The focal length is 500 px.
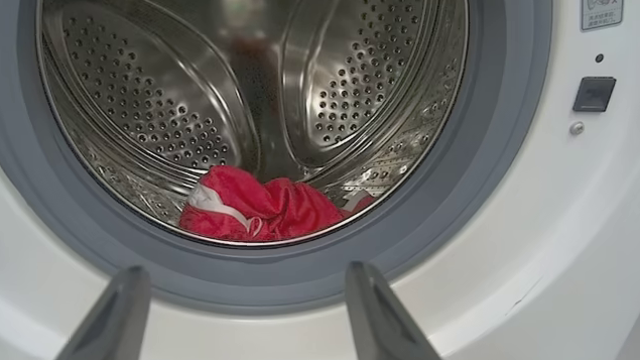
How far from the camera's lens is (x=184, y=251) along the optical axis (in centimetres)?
37.7

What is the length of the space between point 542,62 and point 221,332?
0.935 ft

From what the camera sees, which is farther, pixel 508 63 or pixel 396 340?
pixel 508 63

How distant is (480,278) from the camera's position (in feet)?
1.260

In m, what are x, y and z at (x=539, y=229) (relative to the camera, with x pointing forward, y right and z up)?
(0.369, 0.155, -0.036)

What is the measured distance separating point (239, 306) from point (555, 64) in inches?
10.33

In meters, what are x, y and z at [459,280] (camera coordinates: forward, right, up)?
(0.383, 0.103, -0.076)

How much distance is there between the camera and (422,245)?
1.179 ft

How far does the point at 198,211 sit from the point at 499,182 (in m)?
0.237

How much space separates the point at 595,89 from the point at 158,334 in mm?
339

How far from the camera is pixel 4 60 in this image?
9.81 inches

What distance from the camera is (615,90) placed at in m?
0.327

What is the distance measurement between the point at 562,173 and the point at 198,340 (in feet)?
0.940

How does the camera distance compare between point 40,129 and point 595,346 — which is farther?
point 595,346

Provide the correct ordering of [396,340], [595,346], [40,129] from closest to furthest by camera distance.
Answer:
[396,340]
[40,129]
[595,346]

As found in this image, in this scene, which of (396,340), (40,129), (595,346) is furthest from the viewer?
(595,346)

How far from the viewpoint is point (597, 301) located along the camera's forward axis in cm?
38.9

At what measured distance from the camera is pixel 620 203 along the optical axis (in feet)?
1.140

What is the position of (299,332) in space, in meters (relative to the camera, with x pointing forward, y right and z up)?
(0.384, -0.016, -0.119)

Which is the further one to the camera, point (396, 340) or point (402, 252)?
point (402, 252)

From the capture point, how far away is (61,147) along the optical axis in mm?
320

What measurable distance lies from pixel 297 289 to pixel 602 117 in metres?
0.232

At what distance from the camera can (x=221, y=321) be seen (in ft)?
1.202
